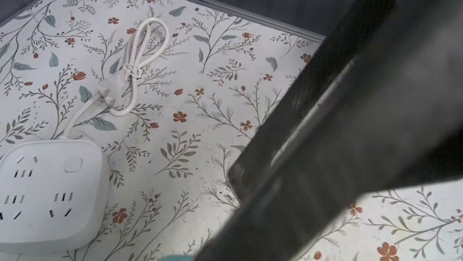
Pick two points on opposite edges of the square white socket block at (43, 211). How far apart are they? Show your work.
Physical span ≈ 10.3 cm
Opposite edges: (43, 141), (43, 252)
Apparent span = 252 − 141 = 111 px
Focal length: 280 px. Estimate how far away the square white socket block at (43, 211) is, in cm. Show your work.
Distance = focal length × physical span ÷ apparent span = 280 × 10.3 ÷ 111 = 26.0 cm
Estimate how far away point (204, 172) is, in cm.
30.0
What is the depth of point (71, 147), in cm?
28.1
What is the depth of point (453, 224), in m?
0.271
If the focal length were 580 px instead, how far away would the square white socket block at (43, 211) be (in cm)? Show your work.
Distance = focal length × physical span ÷ apparent span = 580 × 10.3 ÷ 111 = 53.8 cm
